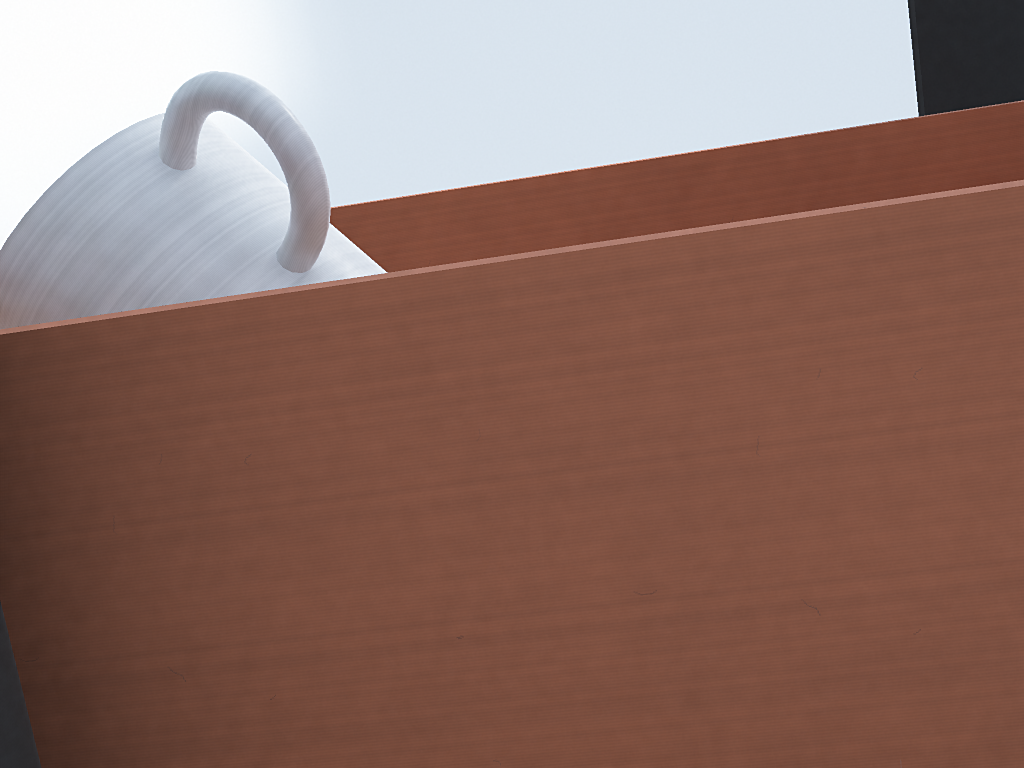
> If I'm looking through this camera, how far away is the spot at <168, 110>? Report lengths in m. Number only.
0.338
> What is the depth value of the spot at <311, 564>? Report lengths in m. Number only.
0.246
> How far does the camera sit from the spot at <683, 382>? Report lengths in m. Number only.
0.231
